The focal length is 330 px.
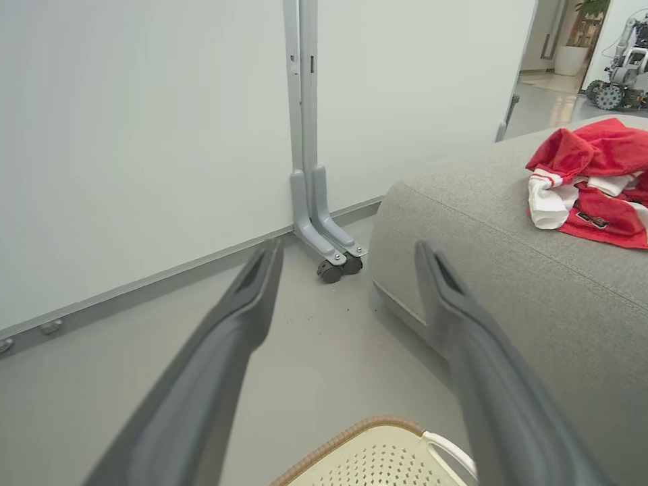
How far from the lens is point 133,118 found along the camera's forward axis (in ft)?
1.913

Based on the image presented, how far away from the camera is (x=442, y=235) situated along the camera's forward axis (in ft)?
1.640

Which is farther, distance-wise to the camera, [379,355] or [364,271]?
[364,271]

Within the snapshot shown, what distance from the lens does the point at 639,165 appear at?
36.7cm

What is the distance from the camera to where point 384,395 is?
0.597 m

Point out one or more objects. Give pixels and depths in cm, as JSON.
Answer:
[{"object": "white partition wall", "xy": [110, 135], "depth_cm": 57.5}, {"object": "seat", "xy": [582, 317], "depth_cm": 36.3}, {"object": "basket", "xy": [373, 459], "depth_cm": 45.0}]

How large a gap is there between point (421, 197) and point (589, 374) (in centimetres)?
32.5

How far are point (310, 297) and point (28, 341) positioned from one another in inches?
23.17

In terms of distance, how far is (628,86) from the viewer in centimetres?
264.5

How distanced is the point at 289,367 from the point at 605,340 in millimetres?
500

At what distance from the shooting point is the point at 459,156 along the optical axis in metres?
0.613

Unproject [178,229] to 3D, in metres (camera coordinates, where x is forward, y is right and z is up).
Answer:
(0.731, -0.313, 0.030)

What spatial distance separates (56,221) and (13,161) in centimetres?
11.6

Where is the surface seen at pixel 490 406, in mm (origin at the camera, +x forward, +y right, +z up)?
(61, 32, -31)

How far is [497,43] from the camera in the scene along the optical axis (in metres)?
1.069

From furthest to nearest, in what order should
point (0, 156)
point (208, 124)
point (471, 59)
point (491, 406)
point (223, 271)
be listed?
point (471, 59), point (223, 271), point (208, 124), point (0, 156), point (491, 406)

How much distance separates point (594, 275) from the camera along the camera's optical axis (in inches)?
14.38

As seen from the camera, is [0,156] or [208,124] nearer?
[0,156]
